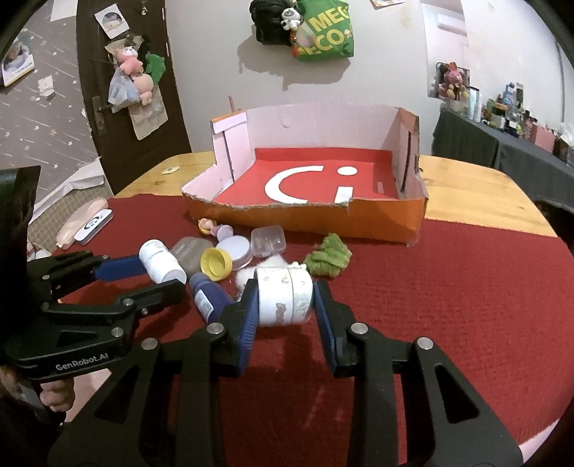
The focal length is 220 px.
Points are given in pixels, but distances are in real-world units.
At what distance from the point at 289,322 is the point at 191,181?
23.2 cm

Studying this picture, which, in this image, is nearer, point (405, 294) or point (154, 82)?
point (405, 294)

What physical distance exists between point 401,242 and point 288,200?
151 mm

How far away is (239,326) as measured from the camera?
7.7cm

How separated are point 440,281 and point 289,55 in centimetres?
140.5

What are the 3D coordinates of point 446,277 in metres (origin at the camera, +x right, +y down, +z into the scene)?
(0.149, 0.045, 0.162)

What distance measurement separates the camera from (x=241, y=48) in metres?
1.060

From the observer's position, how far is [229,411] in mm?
104

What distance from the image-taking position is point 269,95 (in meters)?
1.241

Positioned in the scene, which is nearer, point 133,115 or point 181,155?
point 181,155

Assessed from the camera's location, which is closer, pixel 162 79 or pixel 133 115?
pixel 133 115

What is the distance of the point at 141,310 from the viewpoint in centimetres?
10.9

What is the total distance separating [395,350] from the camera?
0.065 metres

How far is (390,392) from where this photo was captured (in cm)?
4.3

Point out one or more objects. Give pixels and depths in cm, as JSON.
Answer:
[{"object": "white tape roll", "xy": [283, 298], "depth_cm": 10.9}]

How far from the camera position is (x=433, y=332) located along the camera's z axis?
12.6 centimetres

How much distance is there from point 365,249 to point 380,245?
0.018m

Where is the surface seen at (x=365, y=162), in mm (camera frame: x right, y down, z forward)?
(140, -117, 357)
